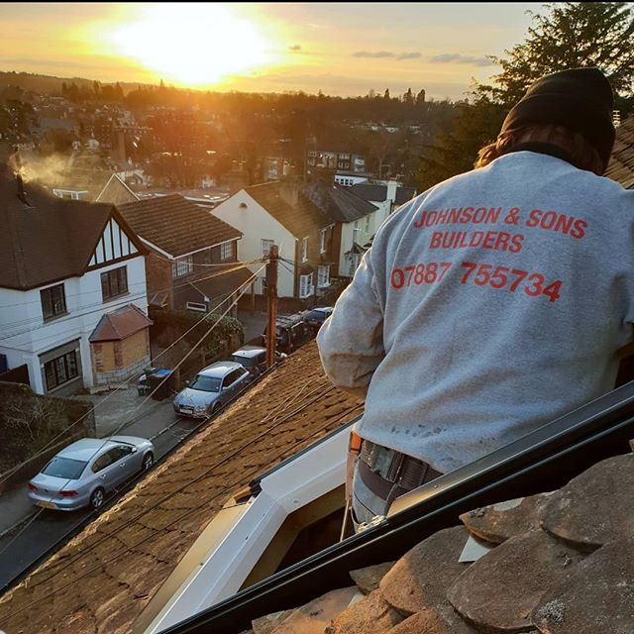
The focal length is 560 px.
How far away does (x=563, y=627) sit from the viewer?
2.15 ft

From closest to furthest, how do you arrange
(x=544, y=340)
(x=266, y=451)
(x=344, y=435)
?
1. (x=544, y=340)
2. (x=344, y=435)
3. (x=266, y=451)

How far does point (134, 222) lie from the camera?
16594 millimetres

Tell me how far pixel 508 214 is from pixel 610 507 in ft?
2.10

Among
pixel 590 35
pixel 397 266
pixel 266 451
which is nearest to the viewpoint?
pixel 397 266

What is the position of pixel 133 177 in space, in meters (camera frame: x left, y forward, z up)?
(8.92, 27.20, 6.76)

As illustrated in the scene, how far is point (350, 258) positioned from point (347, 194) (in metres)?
2.98

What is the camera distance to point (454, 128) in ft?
38.1

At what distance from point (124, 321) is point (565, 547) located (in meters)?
14.5

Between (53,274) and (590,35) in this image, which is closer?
(590,35)

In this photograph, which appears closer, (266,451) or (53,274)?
(266,451)

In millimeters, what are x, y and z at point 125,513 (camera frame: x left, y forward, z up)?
(1204, 3520, -1236)

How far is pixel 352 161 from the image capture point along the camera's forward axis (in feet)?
88.7

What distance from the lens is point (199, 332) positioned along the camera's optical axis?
15391mm

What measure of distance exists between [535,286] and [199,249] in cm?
1708

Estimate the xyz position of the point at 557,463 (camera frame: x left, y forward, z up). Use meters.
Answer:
(-0.37, 0.86, -0.22)

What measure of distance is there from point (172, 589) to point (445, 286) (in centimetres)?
132

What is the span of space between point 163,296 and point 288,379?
12348 millimetres

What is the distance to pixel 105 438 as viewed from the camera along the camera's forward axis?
998 cm

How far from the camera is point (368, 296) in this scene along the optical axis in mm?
1391

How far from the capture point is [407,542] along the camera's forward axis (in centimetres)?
100

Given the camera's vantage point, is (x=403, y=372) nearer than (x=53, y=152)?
Yes

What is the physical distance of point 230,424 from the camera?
4590 millimetres
